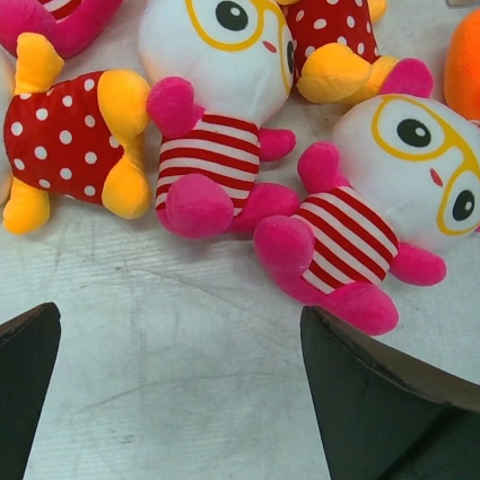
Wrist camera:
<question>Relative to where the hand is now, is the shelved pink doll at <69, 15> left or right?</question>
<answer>left</answer>
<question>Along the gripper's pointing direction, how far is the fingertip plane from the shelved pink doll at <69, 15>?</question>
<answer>about 25.7 cm</answer>
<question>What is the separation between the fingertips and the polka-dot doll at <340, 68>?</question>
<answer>about 22.6 cm</answer>
